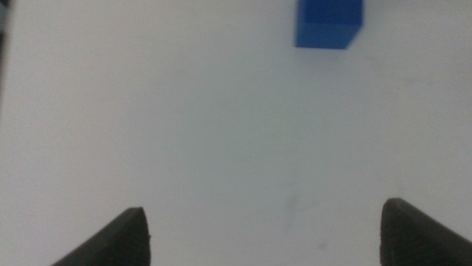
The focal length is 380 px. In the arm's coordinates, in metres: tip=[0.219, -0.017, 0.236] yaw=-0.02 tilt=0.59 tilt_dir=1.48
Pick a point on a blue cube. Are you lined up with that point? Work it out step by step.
Blue cube: at (329, 7)
Going straight down, the gripper lands at: (255, 219)
Gap right in the image: about 0.066 m
Gap up in the image: about 0.165 m
Image right, in the arm's axes = (cos(yaw), sin(yaw)) = (cos(-0.02), sin(-0.02)) = (1.000, -0.020)
Image up, in the arm's axes = (-sin(yaw), cos(yaw)) = (0.020, 1.000)
Move = gap right * image right + gap up * image up = 0.066 * (1.000, -0.020) + 0.165 * (0.020, 1.000) = (0.069, 0.164) m
New position = tip + move = (0.219, -0.017) + (0.069, 0.164) = (0.288, 0.147) m
Length of the move = sqrt(0.069^2 + 0.164^2) = 0.178 m
Lined up (within 0.02 m)? 0.178 >= 0.02, so no
